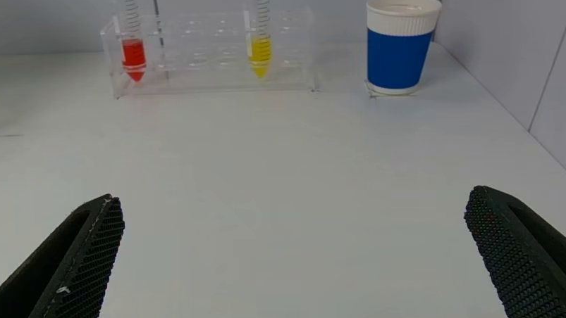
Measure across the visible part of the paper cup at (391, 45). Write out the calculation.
True size ≈ 6.3 cm
Edge pixels: (367, 45), (428, 45)
Size in the image = 428 − 367 = 61 px
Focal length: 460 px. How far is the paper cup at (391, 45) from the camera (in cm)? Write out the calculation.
Distance = focal length × true size ÷ size in the image = 460 × 6.3 ÷ 61 = 47.5 cm
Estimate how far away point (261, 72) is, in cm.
54.0
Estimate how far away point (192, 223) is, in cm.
34.7
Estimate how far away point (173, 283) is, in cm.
29.7
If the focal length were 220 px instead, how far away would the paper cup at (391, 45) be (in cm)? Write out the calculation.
Distance = focal length × true size ÷ size in the image = 220 × 6.3 ÷ 61 = 22.7 cm
